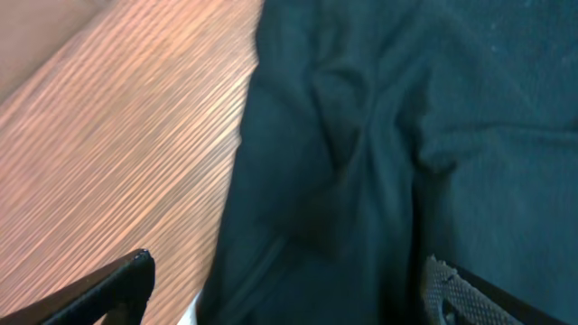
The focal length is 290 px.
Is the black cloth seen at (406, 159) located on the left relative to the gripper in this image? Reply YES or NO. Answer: NO
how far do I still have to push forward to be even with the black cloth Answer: 4.0 inches
